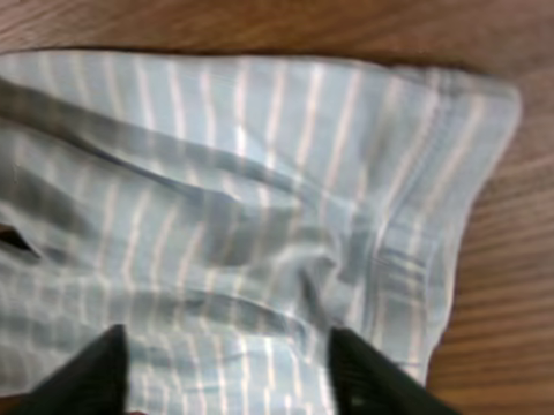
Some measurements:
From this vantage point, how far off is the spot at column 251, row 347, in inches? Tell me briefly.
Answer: About 6.2 inches from the camera.
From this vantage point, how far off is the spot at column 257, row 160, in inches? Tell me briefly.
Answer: About 4.7 inches from the camera.
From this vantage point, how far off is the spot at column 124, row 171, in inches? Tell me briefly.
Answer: About 4.8 inches from the camera.
